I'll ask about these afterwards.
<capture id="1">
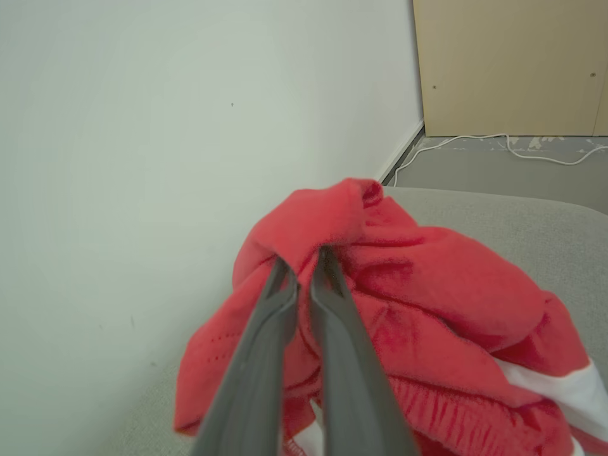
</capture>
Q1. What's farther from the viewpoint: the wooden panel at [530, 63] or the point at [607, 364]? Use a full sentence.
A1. Of the wooden panel at [530, 63] and the point at [607, 364], the camera is farther from the wooden panel at [530, 63].

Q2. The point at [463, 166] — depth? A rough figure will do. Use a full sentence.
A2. In this image, the depth of the point at [463, 166] is roughly 123 centimetres.

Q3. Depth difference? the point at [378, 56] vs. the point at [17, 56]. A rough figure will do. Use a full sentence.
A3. The depth of the point at [378, 56] minus the depth of the point at [17, 56] comes out to 59 centimetres.

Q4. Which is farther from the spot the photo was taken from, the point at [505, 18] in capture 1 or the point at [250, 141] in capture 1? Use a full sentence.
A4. Seen from the camera, of the point at [505, 18] in capture 1 and the point at [250, 141] in capture 1 the further one is the point at [505, 18] in capture 1.

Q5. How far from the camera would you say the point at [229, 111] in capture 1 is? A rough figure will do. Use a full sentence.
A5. The distance between the lens and the point at [229, 111] in capture 1 is 57 centimetres.

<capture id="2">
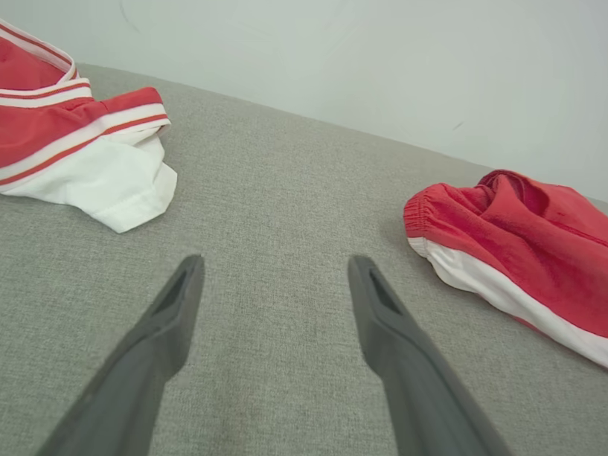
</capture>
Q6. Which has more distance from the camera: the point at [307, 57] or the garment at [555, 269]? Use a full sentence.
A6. Between the garment at [555, 269] and the point at [307, 57], the greater distance from the camera belongs to the point at [307, 57].

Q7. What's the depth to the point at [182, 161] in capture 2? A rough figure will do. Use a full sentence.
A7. The depth at the point at [182, 161] in capture 2 is 28 centimetres.

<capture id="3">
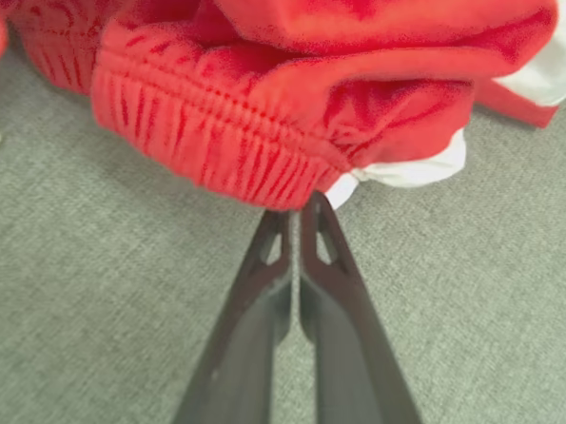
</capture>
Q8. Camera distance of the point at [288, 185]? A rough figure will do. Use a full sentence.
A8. From the lens, the point at [288, 185] is about 8 centimetres away.

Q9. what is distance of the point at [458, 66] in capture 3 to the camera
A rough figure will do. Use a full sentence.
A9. The distance between the lens and the point at [458, 66] in capture 3 is 9 centimetres.

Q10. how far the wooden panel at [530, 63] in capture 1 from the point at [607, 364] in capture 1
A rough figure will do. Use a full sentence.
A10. Measured in 3D, the distance from the wooden panel at [530, 63] in capture 1 to the point at [607, 364] in capture 1 is 104 centimetres.

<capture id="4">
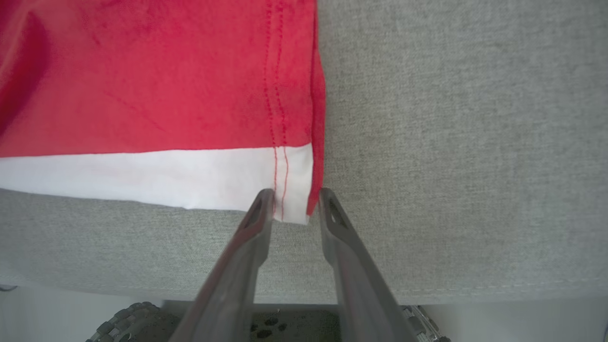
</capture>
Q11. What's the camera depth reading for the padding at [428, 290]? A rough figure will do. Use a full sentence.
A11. The estimated depth of the padding at [428, 290] from the camera is 11 centimetres.

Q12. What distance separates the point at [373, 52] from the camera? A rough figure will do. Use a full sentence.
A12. The z-distance from the camera to the point at [373, 52] is 9 centimetres.

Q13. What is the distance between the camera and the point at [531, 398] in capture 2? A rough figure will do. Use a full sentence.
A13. The point at [531, 398] in capture 2 sits 23 centimetres from the camera.

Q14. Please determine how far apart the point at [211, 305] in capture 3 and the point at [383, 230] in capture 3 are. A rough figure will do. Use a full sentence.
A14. The estimated distance from the point at [383, 230] in capture 3 to the point at [211, 305] in capture 3 is 6 centimetres.

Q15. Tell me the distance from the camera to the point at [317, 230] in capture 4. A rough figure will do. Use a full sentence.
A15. The distance between the camera and the point at [317, 230] in capture 4 comes out to 11 centimetres.

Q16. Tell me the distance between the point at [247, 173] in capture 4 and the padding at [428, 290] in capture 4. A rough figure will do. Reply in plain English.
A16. Straight-line distance, the point at [247, 173] in capture 4 to the padding at [428, 290] in capture 4: 10 centimetres.

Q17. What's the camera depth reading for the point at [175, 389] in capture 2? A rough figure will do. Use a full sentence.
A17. The distance from the camera to the point at [175, 389] in capture 2 is 17 centimetres.

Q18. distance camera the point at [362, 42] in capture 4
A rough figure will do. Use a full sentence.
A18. Seen from the camera, the point at [362, 42] in capture 4 lies at a depth of 10 centimetres.

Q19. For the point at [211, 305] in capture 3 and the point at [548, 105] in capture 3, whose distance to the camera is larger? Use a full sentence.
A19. Between the point at [211, 305] in capture 3 and the point at [548, 105] in capture 3, the object deeper in the scene is the point at [548, 105] in capture 3.

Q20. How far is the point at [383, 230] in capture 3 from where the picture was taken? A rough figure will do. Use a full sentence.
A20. The range from the camera to the point at [383, 230] in capture 3 is 15 centimetres.

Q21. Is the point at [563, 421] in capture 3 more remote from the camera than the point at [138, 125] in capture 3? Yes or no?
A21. yes

